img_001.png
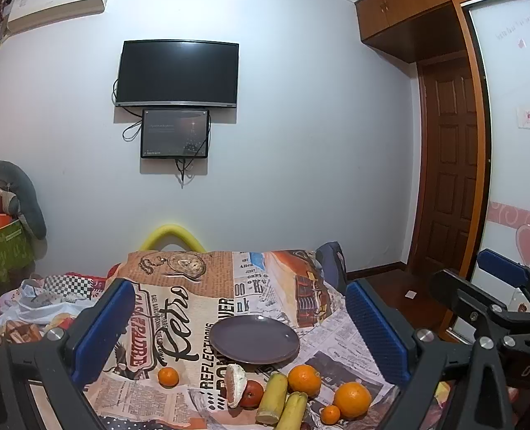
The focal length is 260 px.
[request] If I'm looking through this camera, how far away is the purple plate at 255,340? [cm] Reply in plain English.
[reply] From the viewpoint of this photo, the purple plate at 255,340 is 51 cm away.
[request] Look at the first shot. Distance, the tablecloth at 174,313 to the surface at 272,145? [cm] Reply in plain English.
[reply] The vector from the tablecloth at 174,313 to the surface at 272,145 has a length of 129 cm.
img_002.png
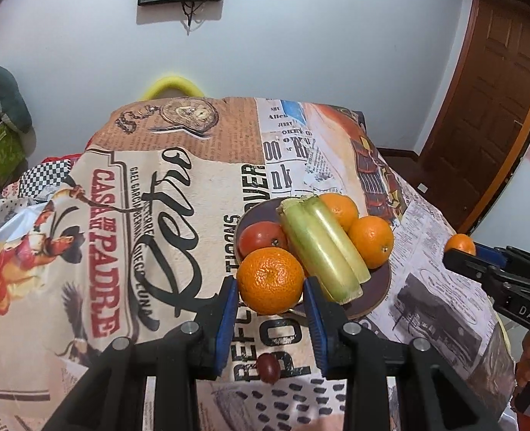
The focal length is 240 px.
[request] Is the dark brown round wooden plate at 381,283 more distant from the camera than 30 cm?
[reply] No.
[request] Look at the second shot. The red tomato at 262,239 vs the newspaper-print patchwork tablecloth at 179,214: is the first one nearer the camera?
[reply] Yes.
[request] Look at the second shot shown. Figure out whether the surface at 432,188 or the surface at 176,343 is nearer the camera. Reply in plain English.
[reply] Between the surface at 176,343 and the surface at 432,188, the one more in the foreground is the surface at 176,343.
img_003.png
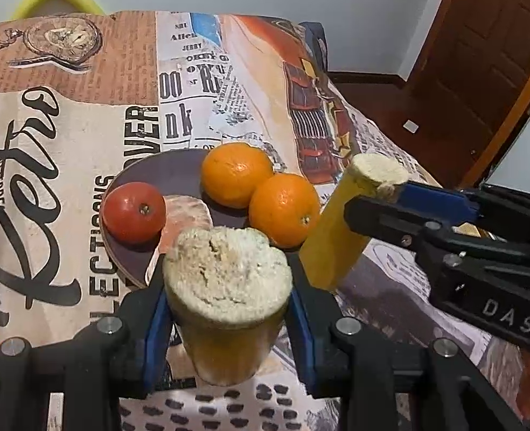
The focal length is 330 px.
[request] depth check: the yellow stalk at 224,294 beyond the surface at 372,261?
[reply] No.
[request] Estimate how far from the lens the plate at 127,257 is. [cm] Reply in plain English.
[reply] Judging by eye, the plate at 127,257 is 22 cm from the camera.
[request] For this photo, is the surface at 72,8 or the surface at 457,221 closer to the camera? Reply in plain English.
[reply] Of the surface at 72,8 and the surface at 457,221, the shallower in depth is the surface at 457,221.
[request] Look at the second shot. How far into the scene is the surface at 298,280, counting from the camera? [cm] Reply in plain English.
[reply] Looking through the camera, the surface at 298,280 is about 12 cm away.
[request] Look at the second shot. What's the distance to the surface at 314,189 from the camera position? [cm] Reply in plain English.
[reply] Along the camera's viewing axis, the surface at 314,189 is 38 cm out.
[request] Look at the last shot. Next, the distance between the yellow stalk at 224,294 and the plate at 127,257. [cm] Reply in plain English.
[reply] Going straight from the yellow stalk at 224,294 to the plate at 127,257 covers 16 cm.
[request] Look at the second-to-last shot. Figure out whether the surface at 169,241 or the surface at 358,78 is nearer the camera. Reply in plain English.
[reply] When the surface at 358,78 and the surface at 169,241 are compared by distance to the camera, the closer is the surface at 169,241.
